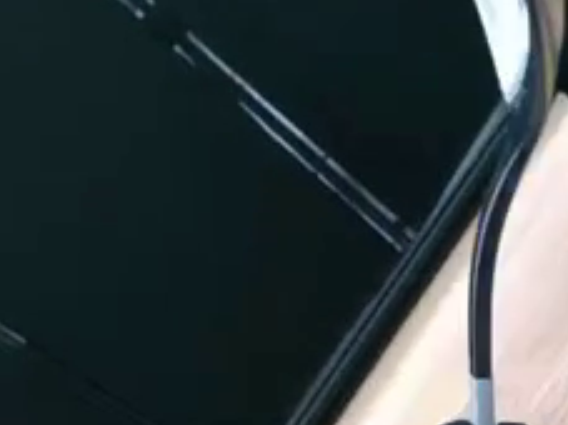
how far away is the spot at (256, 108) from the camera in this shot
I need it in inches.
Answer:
~93.4 in
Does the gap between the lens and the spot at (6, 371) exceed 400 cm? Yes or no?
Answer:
no
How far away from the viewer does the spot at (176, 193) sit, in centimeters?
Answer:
~227.5 cm
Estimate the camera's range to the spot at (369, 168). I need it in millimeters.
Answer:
~2478 mm
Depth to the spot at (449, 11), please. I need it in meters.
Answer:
~2.624 m
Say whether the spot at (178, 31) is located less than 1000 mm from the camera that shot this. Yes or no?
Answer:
no
